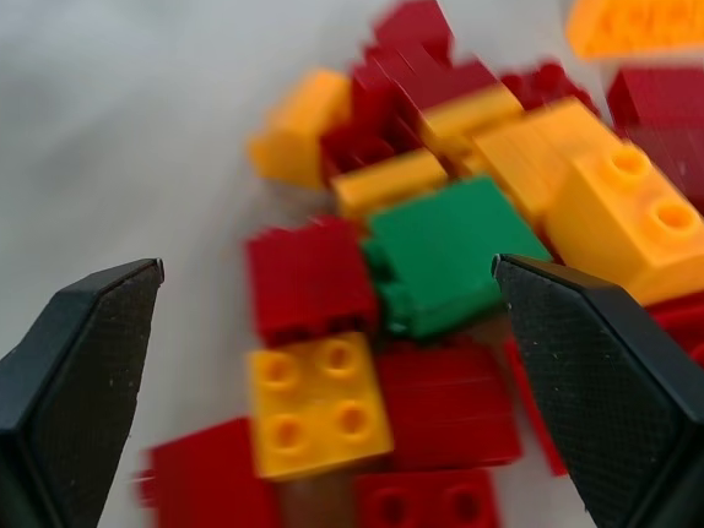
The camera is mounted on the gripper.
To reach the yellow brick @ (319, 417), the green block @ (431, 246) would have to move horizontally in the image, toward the left.
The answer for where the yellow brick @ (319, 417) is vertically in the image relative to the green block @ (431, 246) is down.
